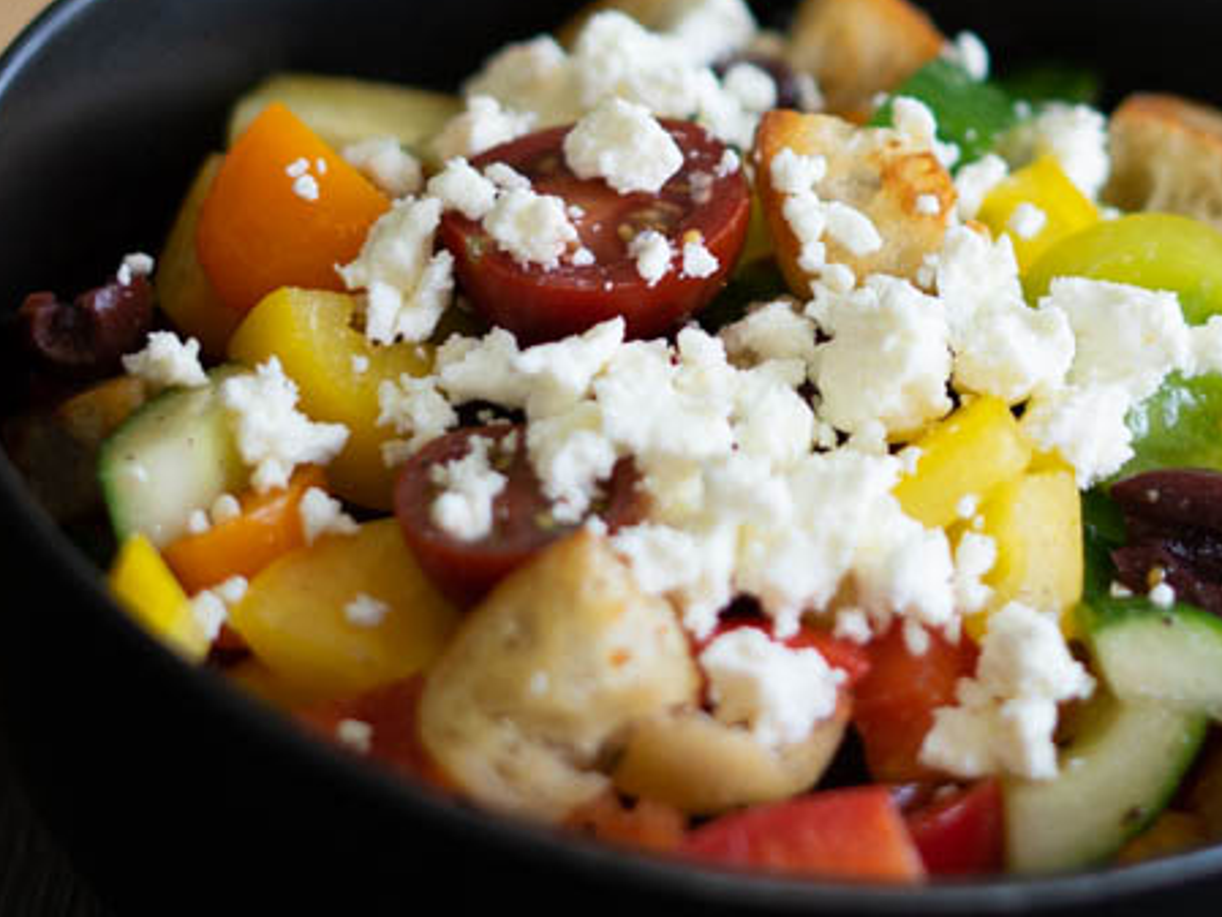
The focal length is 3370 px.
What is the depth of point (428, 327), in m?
0.318
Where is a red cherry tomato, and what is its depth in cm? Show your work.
Position in the image: (608, 243)
Opposite edges: (458, 281), (749, 205)
Apparent size = √((749 - 458)² + (281 - 205)²) = 301 px
Actual size ≈ 2.9 cm
Depth = focal length · actual size / apparent size = 3370 · 2.9 / 301 = 32.5 cm
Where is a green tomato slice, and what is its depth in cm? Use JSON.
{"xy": [1201, 292], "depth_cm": 33.1}
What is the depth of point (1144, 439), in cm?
32.1
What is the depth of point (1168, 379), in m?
0.322
